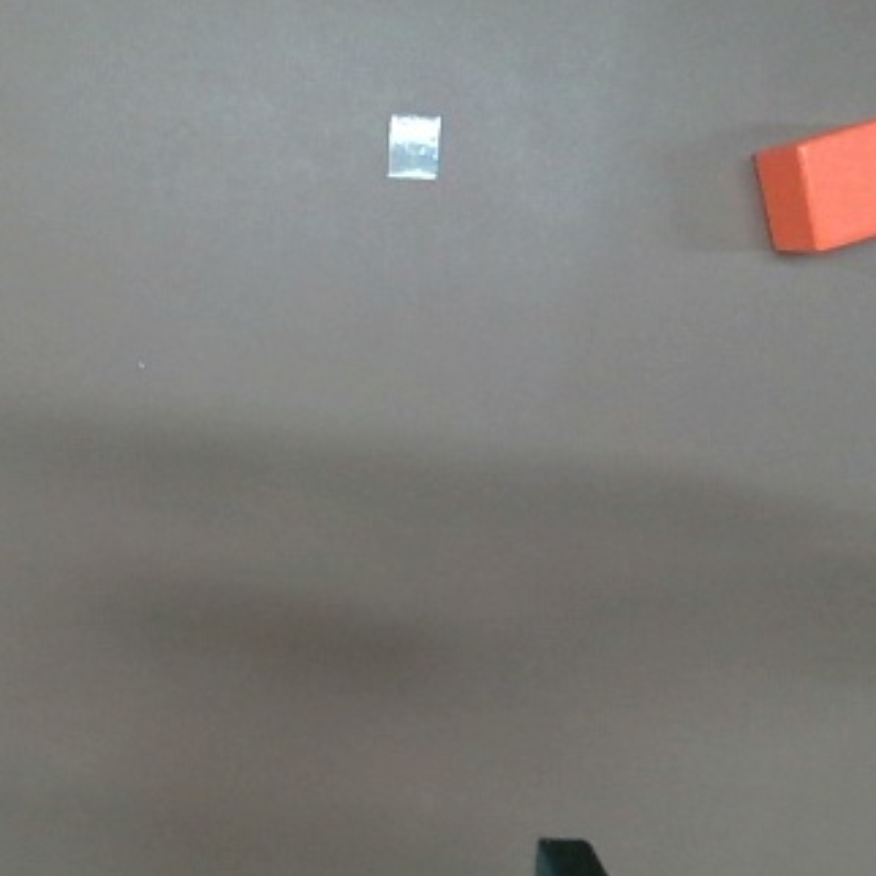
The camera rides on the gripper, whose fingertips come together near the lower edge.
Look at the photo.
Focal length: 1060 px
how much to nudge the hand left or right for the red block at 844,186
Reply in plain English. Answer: The left-right offset of the red block at 844,186 with respect to the end effector is 25.8cm right.
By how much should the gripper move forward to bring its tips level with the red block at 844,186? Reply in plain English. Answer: The remaining forward travel before the fingers are even with the red block at 844,186 is 32.4cm.
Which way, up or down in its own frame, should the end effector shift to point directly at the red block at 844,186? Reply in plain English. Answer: In gripper coordinates, the vertical direction toward the red block at 844,186 is up.
